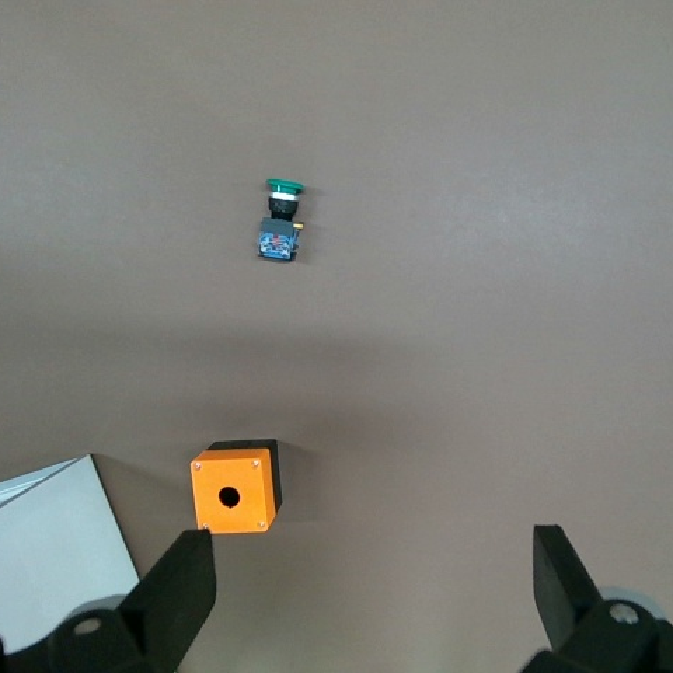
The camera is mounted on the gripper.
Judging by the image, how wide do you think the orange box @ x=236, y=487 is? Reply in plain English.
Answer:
Close to 8.6 cm.
